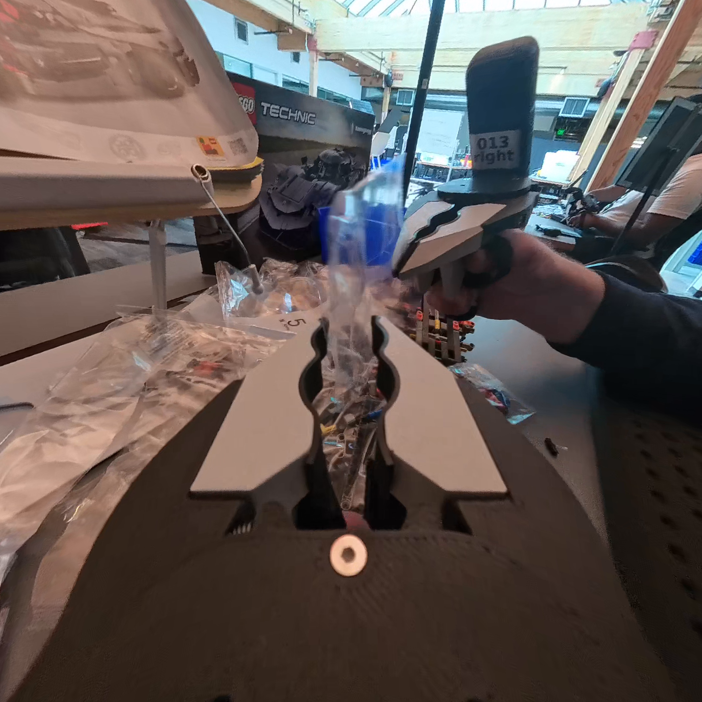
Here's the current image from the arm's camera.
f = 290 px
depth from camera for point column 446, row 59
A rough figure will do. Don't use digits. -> one hundred ninety-six inches
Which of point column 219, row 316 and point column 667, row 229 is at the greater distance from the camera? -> point column 667, row 229
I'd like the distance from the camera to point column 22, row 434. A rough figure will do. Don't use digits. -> eight inches
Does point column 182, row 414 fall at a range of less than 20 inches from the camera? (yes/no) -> yes
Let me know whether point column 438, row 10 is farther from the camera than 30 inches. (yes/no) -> yes
